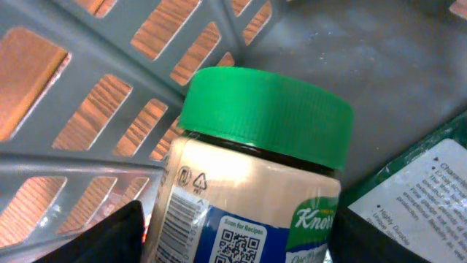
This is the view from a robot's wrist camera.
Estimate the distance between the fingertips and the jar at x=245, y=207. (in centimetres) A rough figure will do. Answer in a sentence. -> The jar sits 3 centimeters from the gripper's fingertips.
